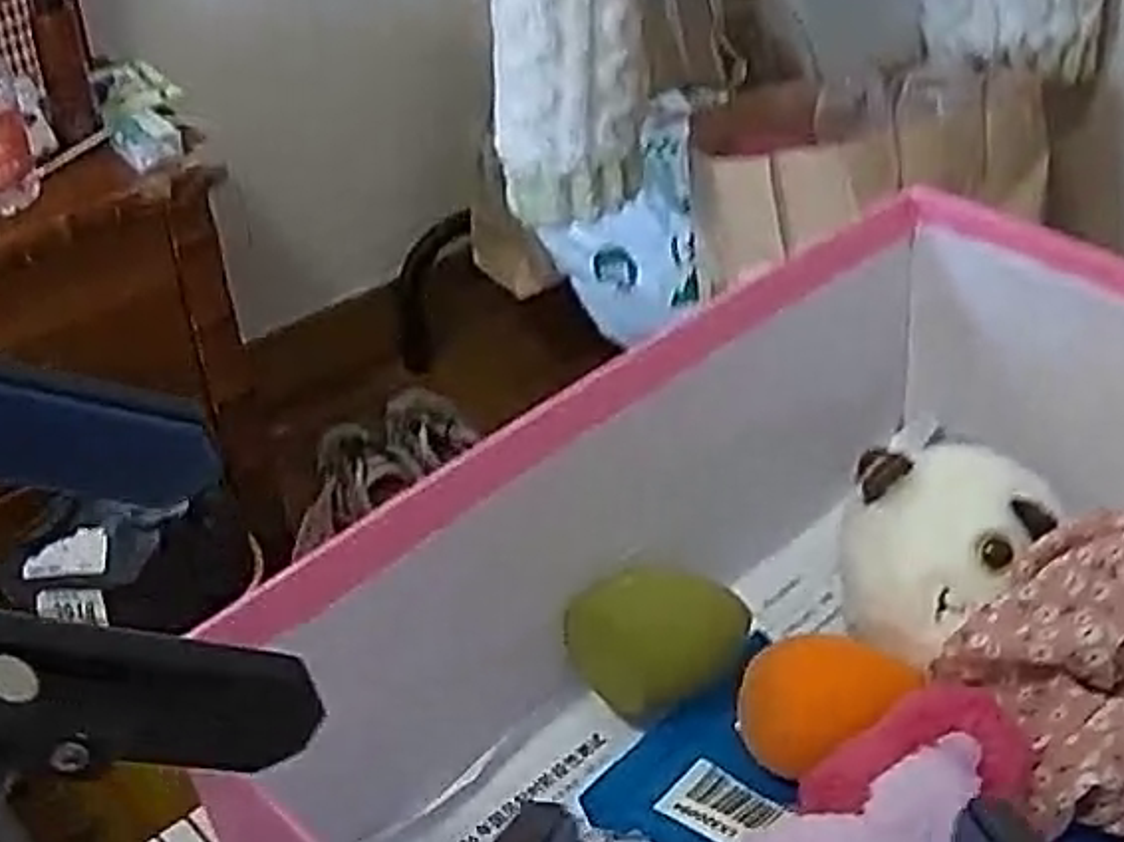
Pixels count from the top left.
the white panda plush real width (centimetres): 6.1
nearer item, the white panda plush vs the wooden dresser: white panda plush
